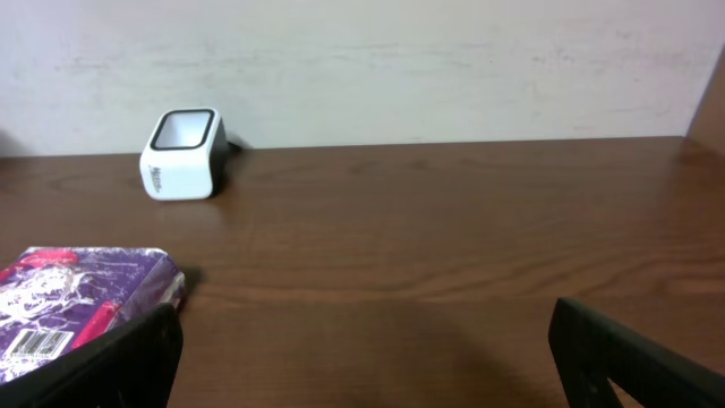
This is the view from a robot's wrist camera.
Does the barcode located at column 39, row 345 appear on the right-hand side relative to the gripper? nope
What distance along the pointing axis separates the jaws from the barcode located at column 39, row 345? 9.4 cm
